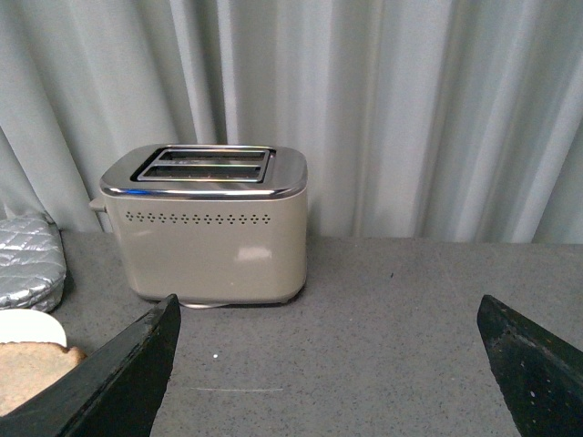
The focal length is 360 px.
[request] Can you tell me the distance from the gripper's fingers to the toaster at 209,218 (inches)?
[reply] 13.2
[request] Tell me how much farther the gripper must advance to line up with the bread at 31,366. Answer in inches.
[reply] 6.6
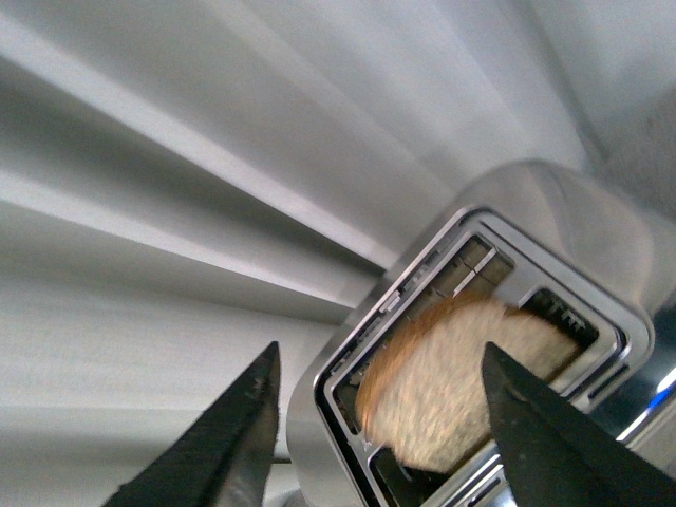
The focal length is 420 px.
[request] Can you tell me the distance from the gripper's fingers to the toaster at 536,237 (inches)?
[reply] 6.1
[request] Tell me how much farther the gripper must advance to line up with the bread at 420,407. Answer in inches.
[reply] 2.7
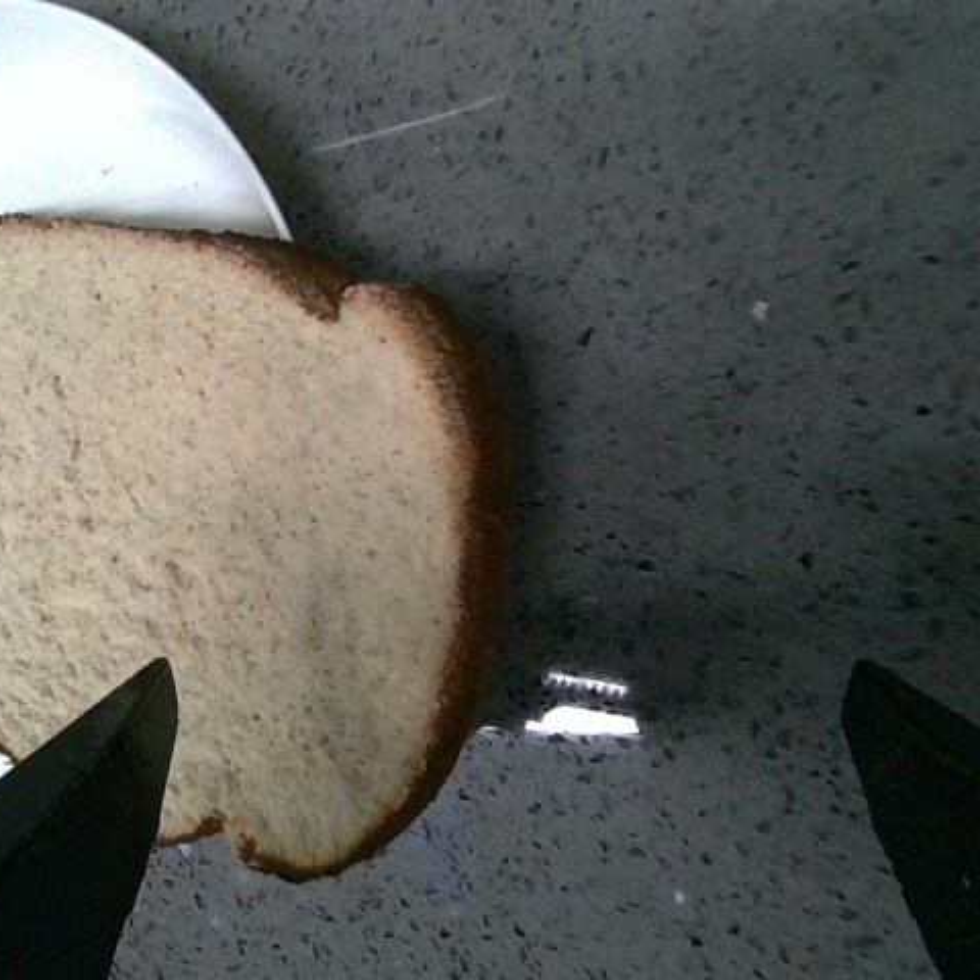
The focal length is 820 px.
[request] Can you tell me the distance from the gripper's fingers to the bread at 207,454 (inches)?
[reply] 2.5
